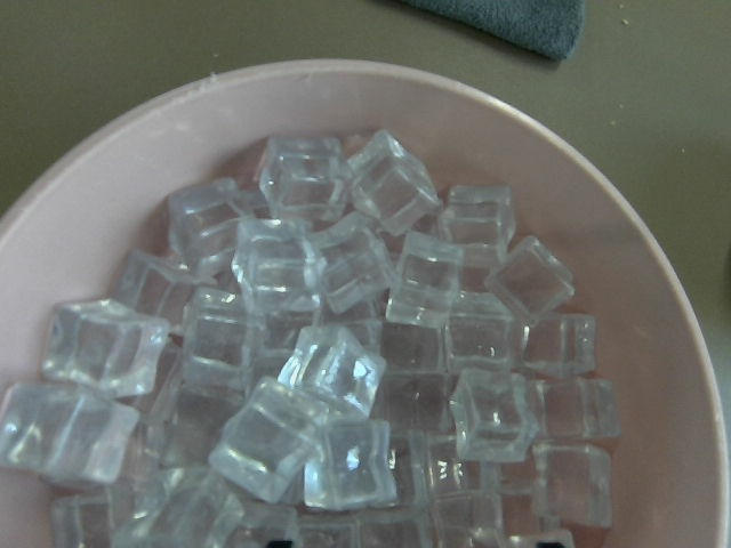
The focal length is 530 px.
the spot at pixel (604,394) z distance from camera = 179 mm
the spot at pixel (265,53) distance from the spot at pixel (343,508) = 199 mm
shallower of the spot at pixel (591,21) and the spot at pixel (650,429) = the spot at pixel (650,429)
the spot at pixel (618,128) / the spot at pixel (591,21) distance = 66 mm
the spot at pixel (265,53)/the spot at pixel (532,164) farther from lens = the spot at pixel (265,53)
depth at the spot at pixel (618,128) = 292 mm
the spot at pixel (343,508) z-depth = 161 mm
